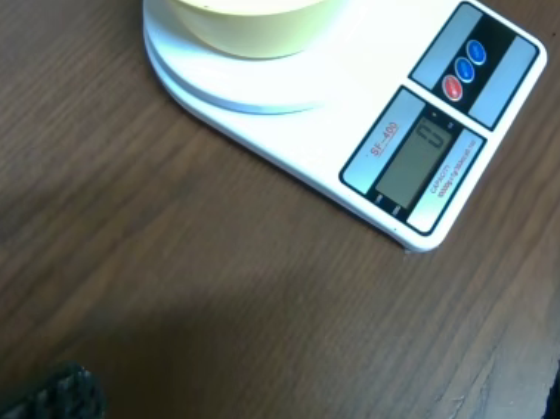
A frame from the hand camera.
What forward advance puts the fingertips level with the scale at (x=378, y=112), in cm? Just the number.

18.4

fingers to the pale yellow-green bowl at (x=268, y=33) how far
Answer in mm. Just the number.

172

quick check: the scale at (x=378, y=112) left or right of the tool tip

right

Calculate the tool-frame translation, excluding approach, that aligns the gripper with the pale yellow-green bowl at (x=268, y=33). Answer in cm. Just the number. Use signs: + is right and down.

-2.6, -5.5

